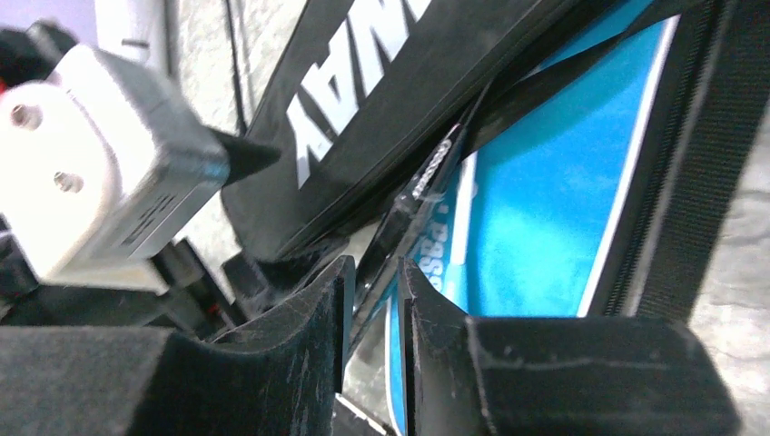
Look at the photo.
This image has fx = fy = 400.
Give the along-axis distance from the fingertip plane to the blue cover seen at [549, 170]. Roughly 51 mm
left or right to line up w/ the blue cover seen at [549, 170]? Right
